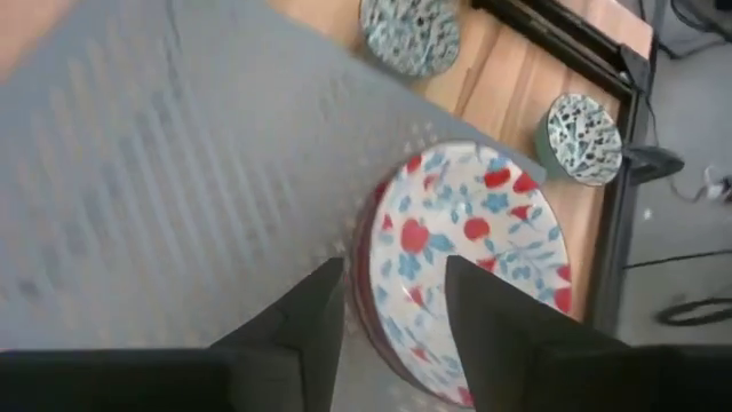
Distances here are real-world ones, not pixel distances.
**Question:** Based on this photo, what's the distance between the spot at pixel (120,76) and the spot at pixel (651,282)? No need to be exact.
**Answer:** About 213 cm

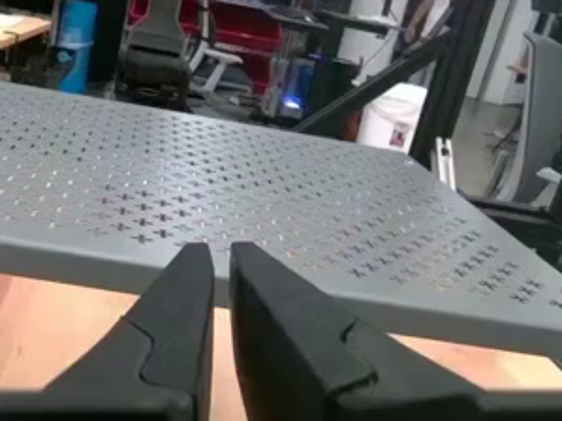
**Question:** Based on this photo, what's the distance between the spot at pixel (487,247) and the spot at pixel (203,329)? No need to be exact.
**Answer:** About 24 cm

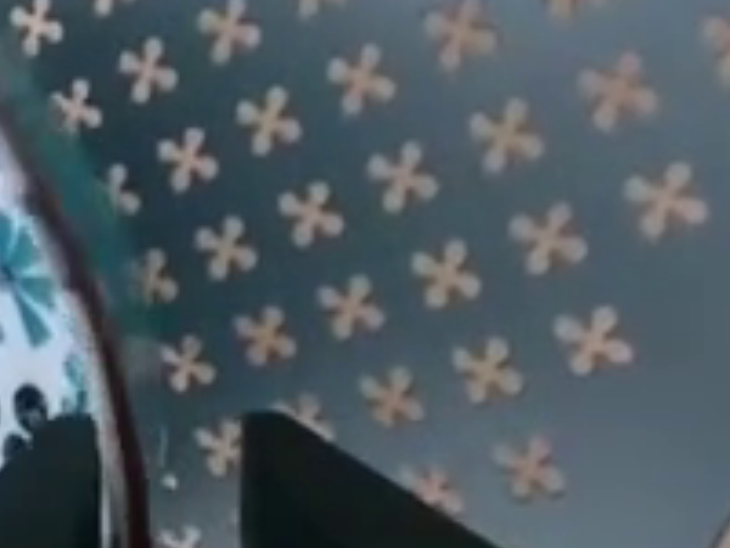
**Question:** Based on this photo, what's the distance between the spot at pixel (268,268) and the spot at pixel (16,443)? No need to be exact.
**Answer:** About 4 cm

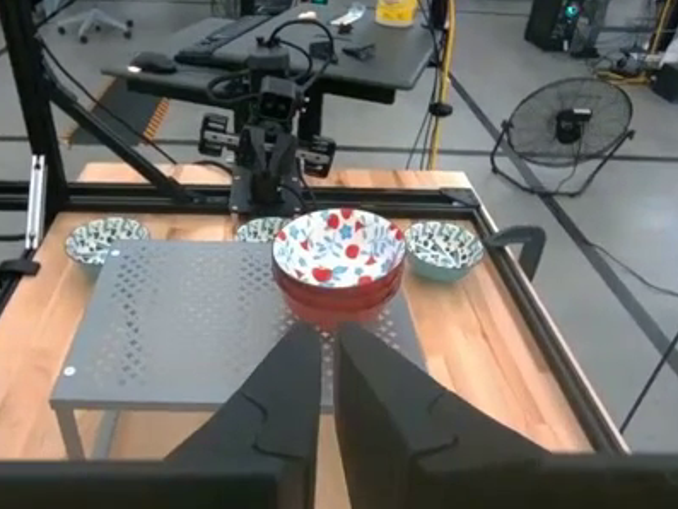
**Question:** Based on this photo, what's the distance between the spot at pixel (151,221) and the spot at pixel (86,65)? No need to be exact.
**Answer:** About 345 cm

